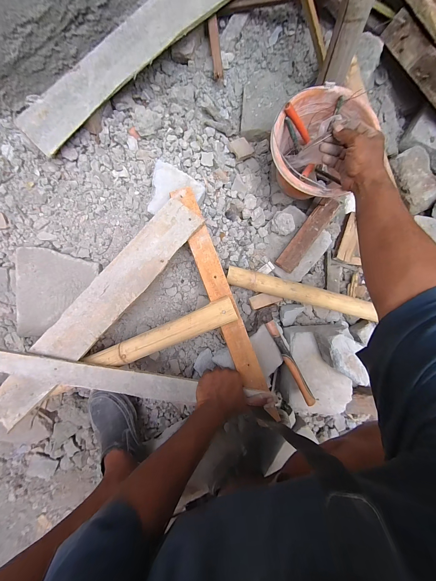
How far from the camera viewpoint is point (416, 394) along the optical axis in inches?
9.18

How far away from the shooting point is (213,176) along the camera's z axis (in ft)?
2.21

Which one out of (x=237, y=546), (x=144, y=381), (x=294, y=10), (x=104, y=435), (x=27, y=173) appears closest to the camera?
(x=237, y=546)

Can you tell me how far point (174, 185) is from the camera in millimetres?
586

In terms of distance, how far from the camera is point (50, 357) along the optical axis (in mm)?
484

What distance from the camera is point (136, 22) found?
0.59 metres

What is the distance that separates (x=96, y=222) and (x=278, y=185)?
550 mm

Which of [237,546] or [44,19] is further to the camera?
[44,19]

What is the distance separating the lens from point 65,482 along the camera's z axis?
27.62 inches

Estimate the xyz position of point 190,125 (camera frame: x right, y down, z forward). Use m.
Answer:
(-0.085, -0.516, 0.687)

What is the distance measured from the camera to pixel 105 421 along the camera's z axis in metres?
0.57

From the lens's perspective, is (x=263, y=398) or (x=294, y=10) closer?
(x=263, y=398)

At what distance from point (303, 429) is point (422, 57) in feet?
3.56

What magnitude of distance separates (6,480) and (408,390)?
110.1 cm

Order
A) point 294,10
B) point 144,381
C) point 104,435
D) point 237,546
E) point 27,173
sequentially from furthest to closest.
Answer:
point 294,10 > point 27,173 > point 104,435 > point 144,381 > point 237,546

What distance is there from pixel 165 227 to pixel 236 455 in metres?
0.61

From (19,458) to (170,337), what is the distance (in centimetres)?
68.5

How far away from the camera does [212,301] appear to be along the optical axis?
0.54 meters

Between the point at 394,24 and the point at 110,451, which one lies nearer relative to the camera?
the point at 110,451

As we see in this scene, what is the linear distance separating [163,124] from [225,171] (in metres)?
0.22

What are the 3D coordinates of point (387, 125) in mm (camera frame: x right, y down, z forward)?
(532, -520, 692)

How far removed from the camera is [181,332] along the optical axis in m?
0.51

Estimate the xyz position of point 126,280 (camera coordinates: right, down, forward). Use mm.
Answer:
(-213, -24, 512)
